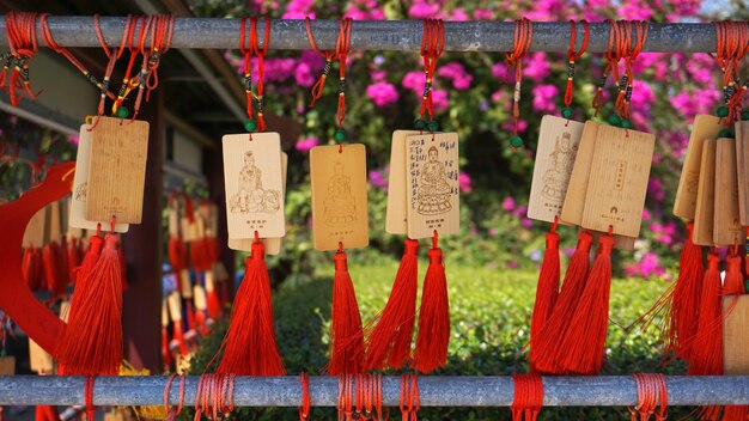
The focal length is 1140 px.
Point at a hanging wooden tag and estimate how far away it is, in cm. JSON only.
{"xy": [619, 181], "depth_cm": 97.5}
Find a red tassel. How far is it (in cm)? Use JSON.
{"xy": [564, 309], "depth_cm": 99.3}
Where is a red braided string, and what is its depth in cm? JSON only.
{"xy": [518, 62], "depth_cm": 97.5}
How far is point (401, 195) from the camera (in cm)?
100.8
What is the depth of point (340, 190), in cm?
99.6
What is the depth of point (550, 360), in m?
0.984
